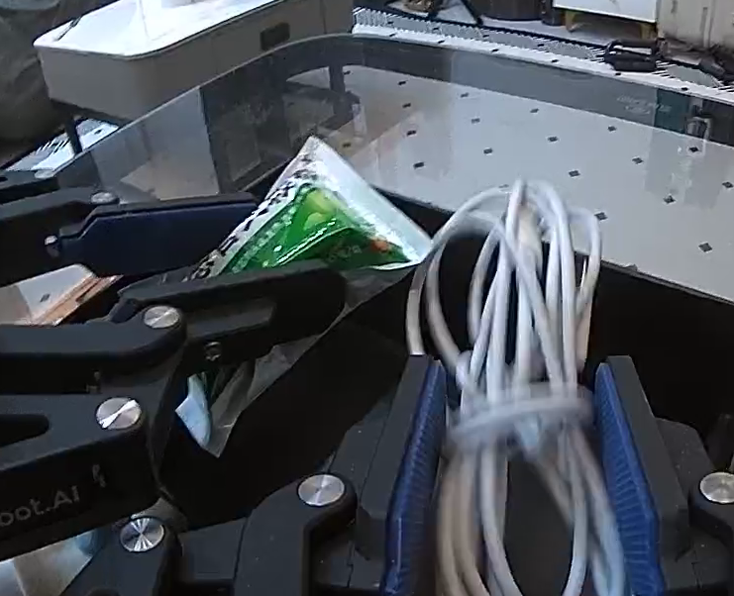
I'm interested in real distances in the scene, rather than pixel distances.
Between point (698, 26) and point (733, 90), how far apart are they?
0.26 meters

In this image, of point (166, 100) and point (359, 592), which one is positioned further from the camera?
point (166, 100)

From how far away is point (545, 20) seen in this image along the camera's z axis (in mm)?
1840

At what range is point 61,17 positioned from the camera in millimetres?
1501

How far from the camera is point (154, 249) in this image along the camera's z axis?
158mm

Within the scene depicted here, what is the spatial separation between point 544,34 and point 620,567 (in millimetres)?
1980

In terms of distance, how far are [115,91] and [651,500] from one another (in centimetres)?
118.2

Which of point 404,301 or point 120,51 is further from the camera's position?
point 120,51

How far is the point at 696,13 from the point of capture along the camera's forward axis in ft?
4.73

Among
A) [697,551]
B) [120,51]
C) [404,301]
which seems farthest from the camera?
[120,51]

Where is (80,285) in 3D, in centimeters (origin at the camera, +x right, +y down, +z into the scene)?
(-15.7, -0.2, 30.4)

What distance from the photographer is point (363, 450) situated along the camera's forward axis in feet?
0.32

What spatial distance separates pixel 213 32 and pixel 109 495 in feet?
3.59

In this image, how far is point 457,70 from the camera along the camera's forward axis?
0.51 m

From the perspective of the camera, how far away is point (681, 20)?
1491 millimetres

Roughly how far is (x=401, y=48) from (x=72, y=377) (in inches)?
20.18

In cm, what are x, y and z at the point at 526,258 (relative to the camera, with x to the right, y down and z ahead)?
(3.3, -0.8, 12.4)

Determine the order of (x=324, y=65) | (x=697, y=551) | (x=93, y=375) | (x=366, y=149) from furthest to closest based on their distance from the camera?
1. (x=324, y=65)
2. (x=366, y=149)
3. (x=93, y=375)
4. (x=697, y=551)

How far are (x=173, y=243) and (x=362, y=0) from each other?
7.359ft

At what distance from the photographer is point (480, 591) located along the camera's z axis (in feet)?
0.32

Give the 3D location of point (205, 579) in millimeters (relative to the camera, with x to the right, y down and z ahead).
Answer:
(-24, 38, 75)

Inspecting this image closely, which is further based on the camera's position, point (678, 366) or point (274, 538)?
point (678, 366)

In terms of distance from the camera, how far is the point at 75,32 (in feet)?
3.87
